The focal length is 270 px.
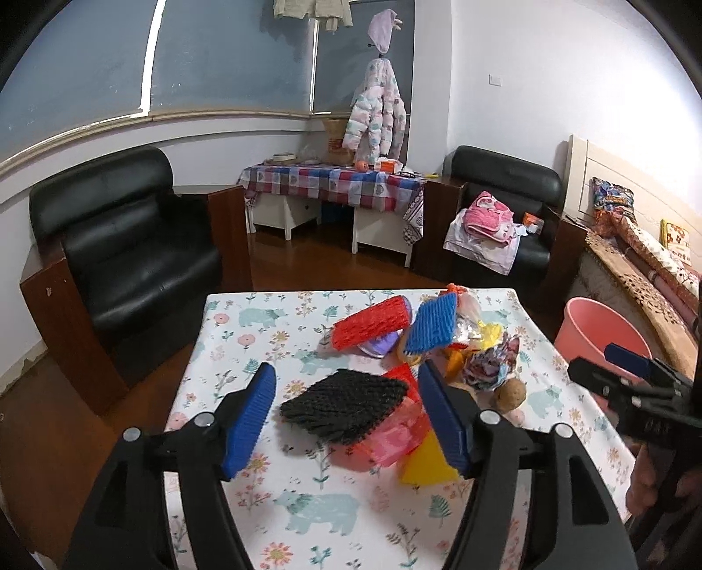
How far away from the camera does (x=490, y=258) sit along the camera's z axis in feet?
3.963

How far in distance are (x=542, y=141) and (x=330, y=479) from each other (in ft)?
7.262

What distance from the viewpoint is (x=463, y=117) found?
60.43 inches

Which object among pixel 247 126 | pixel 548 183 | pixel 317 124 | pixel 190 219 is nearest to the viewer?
pixel 190 219

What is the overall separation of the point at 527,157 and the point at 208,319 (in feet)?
6.974

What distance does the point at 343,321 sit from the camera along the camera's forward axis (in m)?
0.326

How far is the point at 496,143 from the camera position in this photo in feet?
4.955

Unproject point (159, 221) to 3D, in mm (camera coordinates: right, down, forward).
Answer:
(-904, -366, 1022)

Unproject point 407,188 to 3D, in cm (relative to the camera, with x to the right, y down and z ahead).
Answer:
(31.5, -59.2, 135.4)

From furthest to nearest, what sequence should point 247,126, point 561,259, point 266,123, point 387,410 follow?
point 266,123, point 247,126, point 561,259, point 387,410

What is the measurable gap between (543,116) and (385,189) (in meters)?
1.396

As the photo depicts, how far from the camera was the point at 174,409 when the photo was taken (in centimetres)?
21.5

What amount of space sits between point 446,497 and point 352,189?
5.008ft

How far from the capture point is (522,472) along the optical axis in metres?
0.179

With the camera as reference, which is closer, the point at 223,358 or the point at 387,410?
the point at 387,410

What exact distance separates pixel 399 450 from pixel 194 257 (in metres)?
0.953

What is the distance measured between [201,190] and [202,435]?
1103 millimetres

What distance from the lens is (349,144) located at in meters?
1.482

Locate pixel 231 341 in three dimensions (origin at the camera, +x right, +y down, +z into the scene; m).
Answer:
(-0.149, 0.056, 0.318)

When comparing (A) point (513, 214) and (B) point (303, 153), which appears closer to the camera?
(A) point (513, 214)

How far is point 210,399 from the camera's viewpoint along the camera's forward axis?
24.1cm

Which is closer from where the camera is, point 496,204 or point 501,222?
point 501,222

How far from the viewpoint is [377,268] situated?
1.597m
